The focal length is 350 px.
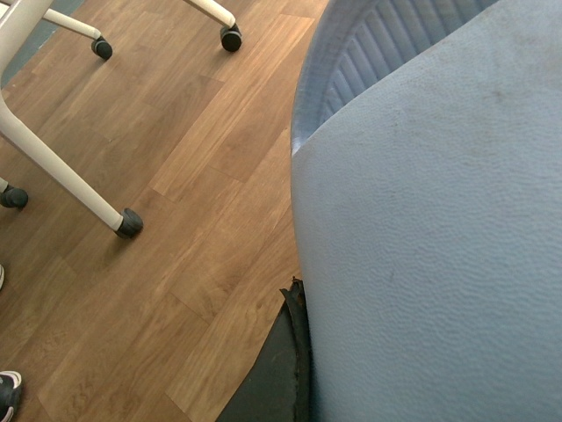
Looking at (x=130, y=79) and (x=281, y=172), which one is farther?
(x=130, y=79)

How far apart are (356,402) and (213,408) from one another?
0.547 meters

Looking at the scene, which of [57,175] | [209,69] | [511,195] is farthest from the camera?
[209,69]

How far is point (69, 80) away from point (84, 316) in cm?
85.7

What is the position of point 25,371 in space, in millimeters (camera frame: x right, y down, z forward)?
(-512, 312, 697)

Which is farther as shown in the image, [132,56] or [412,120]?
[132,56]

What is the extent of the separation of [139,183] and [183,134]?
152 mm

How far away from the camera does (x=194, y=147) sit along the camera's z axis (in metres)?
0.787

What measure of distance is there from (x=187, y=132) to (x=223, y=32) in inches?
10.80

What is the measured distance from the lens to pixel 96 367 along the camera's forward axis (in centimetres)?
63.7

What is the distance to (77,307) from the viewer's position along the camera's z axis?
0.718 meters

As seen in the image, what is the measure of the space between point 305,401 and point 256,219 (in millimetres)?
583

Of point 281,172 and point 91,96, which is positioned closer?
point 281,172

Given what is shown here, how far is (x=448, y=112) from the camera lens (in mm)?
60

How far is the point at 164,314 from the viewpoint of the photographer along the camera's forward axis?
63.1cm

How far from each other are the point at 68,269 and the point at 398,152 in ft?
2.855

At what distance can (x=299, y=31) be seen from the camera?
0.850 metres

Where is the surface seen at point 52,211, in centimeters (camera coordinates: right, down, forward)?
(-57.4, -1.1, 87.2)

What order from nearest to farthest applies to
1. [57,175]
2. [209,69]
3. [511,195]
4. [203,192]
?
[511,195], [57,175], [203,192], [209,69]

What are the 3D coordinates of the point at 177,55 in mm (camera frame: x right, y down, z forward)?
(-296, -461, 1003)

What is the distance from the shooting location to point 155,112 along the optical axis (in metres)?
0.902

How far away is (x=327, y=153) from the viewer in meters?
0.075

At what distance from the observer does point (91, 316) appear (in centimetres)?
69.1
